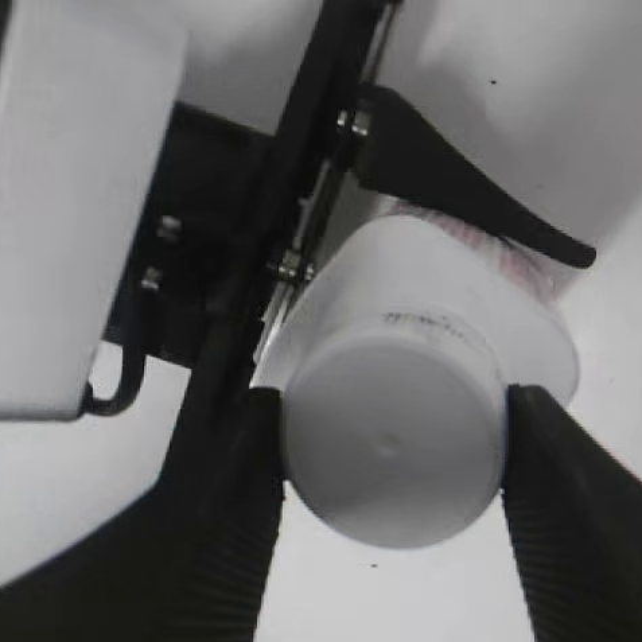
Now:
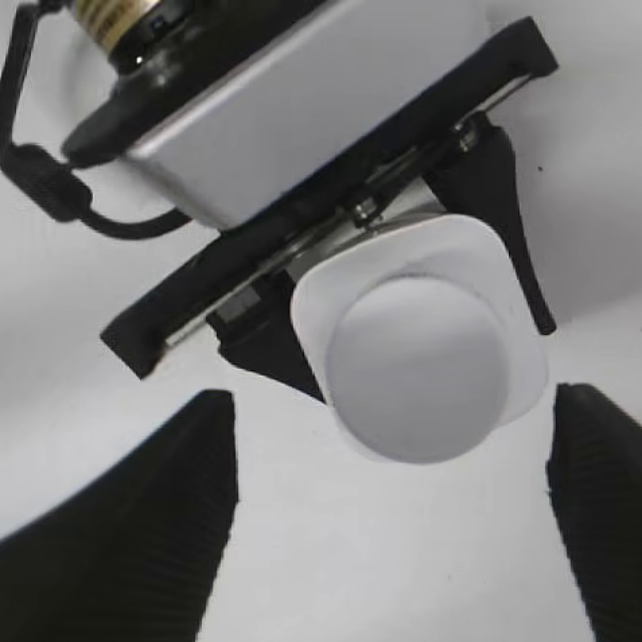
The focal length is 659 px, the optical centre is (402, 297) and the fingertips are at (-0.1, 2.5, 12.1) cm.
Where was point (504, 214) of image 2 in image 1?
[447, 175]
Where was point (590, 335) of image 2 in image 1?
[641, 236]
